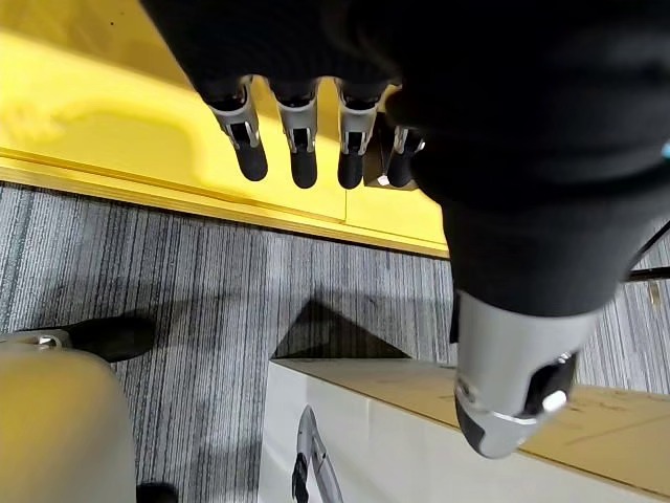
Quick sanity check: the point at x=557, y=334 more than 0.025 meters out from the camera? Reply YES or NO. YES
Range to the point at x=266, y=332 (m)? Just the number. 0.578
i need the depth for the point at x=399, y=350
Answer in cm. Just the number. 70.1
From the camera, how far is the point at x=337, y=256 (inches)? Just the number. 26.5
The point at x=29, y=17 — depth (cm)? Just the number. 32.1
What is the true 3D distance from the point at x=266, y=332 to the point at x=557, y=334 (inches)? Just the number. 22.3
